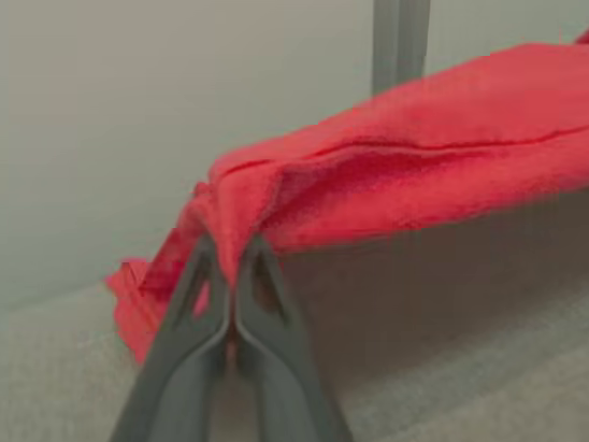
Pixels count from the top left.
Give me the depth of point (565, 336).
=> ~0.164 metres
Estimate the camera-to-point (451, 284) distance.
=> ~0.181 metres
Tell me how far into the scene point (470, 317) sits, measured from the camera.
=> ~0.170 metres
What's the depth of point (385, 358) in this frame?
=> ~0.160 metres
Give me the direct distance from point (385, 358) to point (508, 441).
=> ~0.037 metres
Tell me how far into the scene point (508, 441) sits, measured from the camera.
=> ~0.141 metres
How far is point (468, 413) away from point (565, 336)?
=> ~0.040 metres
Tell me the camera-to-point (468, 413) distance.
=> ~0.147 metres
